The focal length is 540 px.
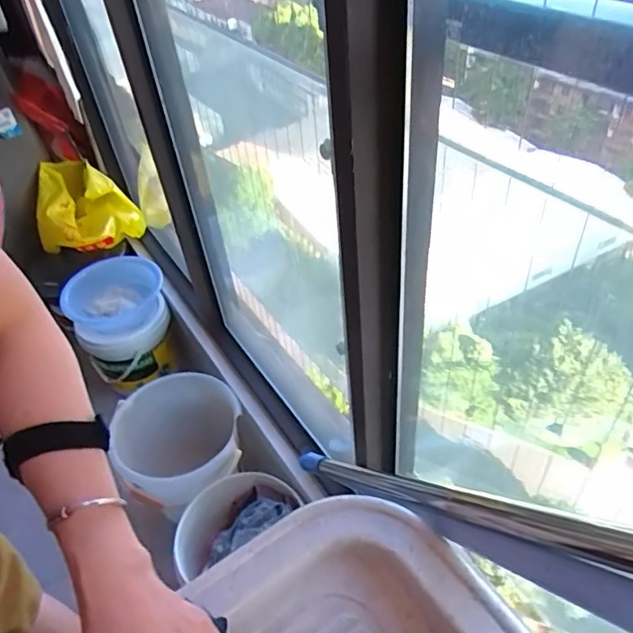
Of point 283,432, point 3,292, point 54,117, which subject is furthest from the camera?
point 54,117

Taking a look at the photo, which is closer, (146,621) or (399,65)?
(146,621)

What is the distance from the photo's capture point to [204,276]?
1289 millimetres

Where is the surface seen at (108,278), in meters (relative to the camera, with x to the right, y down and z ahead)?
(-0.610, -0.111, 1.593)

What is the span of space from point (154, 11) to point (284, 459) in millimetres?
876

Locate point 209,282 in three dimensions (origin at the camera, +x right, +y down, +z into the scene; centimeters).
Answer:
(-25.4, -8.0, 129.0)

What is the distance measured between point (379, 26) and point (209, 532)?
1002 mm

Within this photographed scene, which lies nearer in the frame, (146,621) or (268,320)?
(146,621)

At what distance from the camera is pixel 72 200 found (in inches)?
66.15

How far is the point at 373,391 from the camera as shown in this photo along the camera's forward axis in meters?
0.69

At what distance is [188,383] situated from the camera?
1307 millimetres

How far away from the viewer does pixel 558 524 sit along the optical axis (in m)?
0.34

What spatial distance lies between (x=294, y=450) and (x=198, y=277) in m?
0.47

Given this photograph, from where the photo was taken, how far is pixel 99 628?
362mm

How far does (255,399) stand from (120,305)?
551 millimetres

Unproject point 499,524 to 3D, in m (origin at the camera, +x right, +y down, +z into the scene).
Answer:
(0.135, 0.153, 0.401)

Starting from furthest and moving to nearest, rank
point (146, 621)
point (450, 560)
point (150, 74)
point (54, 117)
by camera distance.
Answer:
point (54, 117)
point (150, 74)
point (450, 560)
point (146, 621)

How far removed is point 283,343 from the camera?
160.1 centimetres

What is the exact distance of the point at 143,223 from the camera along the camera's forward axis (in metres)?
1.73

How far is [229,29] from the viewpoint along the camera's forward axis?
0.87 metres

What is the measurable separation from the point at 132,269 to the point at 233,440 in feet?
2.25

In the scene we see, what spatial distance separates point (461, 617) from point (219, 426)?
92.0cm

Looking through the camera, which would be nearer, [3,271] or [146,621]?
[146,621]
